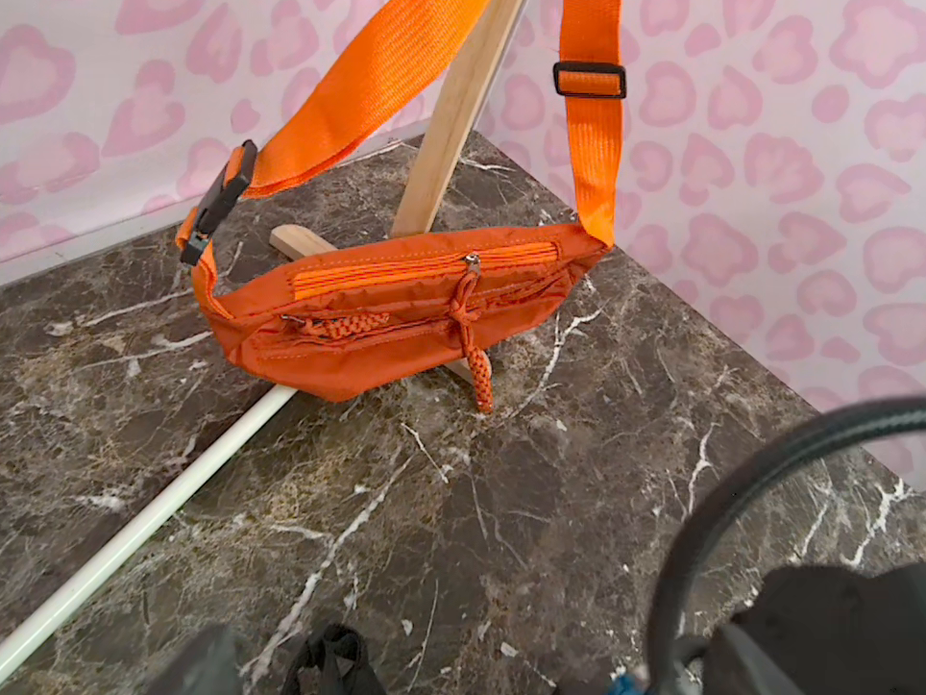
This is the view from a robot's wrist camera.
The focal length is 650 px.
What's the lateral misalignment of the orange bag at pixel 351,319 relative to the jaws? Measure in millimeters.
left: 84
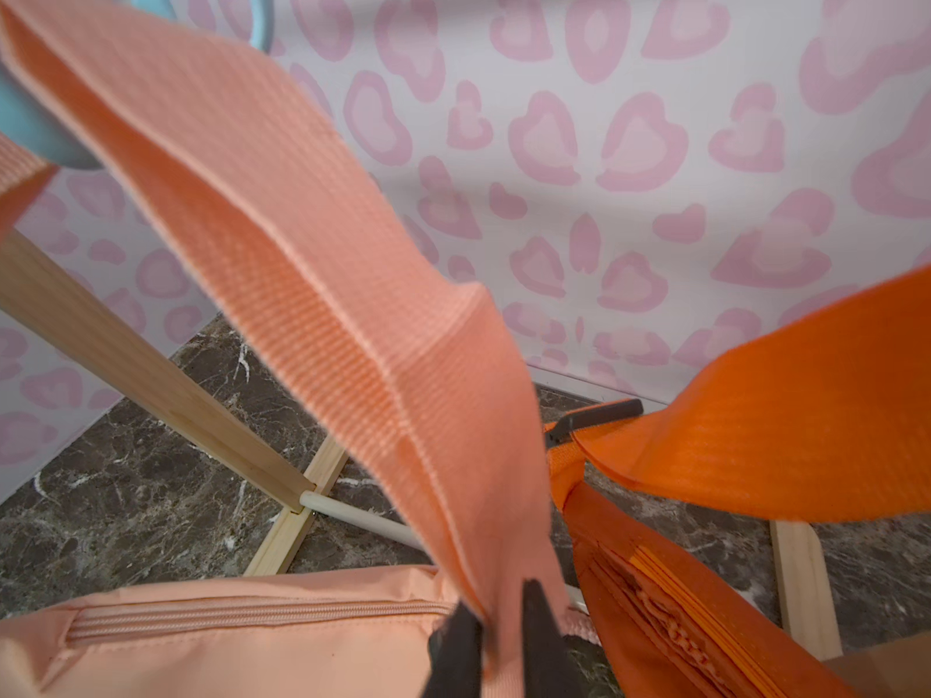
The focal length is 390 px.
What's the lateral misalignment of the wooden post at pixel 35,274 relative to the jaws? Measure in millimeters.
left: 223
